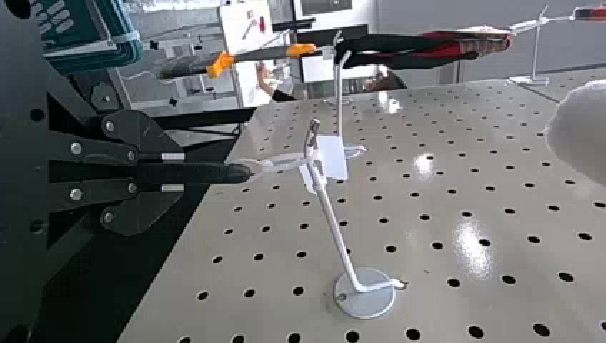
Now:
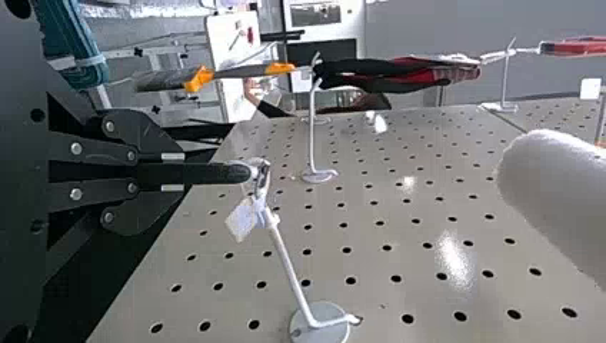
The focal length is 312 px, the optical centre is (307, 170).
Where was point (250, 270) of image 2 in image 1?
[289, 241]
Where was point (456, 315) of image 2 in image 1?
[504, 278]
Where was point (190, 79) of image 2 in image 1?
[212, 63]
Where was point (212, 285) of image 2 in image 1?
[252, 255]
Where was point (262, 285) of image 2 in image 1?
[302, 254]
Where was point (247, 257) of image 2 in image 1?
[284, 230]
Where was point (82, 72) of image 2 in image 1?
[117, 49]
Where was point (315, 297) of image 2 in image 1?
[356, 265]
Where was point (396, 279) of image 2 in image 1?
[437, 246]
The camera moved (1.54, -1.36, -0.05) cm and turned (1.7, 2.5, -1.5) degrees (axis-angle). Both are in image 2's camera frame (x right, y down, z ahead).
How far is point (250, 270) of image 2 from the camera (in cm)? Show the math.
Same point in image 1: (289, 241)
Lens distortion: small
Without the rotation = (289, 241) rotated by (-1.7, -2.5, 1.5) degrees = (273, 250)
Shift in x = 273 - 250 = 23 px
Pixels from centre = 273 - 307 = -34 px
Depth = (focal length × move right - pixels from centre × move ahead) / shift = (312 × 1.54 - (-34) × (-0.05)) / 23 = (480.48 - 1.7) / 23 = 478.78 / 23 = 20.8 cm
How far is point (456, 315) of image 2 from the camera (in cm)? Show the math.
Same point in image 1: (504, 278)
Lens distortion: small
Without the rotation = (504, 278) rotated by (-1.7, -2.5, 1.5) degrees = (485, 290)
Shift in x = 485 - 456 = 29 px
Pixels from centre = 485 - 307 = 178 px
Depth = (focal length × move right - pixels from centre × move ahead) / shift = (312 × 1.54 - 178 × (-0.05)) / 29 = (480.48 - (-8.9)) / 29 = 489.38 / 29 = 16.9 cm
